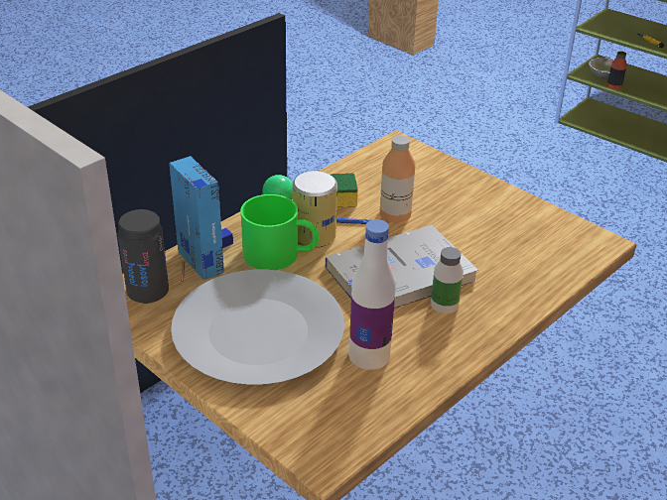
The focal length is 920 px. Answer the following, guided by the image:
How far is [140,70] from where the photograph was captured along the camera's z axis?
5.770 ft

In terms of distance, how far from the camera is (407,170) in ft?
5.09

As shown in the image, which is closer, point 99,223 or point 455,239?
point 99,223

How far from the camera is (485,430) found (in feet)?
6.93

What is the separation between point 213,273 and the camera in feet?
4.84

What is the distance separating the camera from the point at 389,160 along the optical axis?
1554 millimetres

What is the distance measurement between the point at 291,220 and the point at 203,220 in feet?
0.46

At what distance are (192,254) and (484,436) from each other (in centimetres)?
94.0

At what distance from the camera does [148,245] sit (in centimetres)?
135.5

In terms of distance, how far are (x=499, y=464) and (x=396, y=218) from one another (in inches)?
28.51

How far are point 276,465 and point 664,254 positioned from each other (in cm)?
181.7

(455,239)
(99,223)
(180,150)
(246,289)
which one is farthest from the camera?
(180,150)

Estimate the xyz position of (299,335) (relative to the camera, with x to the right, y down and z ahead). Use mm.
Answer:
(-51, 127, 1367)

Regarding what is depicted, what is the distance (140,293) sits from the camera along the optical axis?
140.4 centimetres

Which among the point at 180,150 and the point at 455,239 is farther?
the point at 180,150

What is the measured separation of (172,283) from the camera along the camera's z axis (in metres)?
1.47

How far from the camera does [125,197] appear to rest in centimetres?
187.3

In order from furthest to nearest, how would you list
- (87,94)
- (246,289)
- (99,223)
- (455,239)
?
(87,94) → (455,239) → (246,289) → (99,223)

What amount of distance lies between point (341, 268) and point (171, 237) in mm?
671

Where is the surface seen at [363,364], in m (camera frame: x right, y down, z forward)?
(0.043, 0.163, 1.315)

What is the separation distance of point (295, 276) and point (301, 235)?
4.12 inches

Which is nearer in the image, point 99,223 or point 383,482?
point 99,223

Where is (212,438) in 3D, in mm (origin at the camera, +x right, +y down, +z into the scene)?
(-272, 426, 2072)
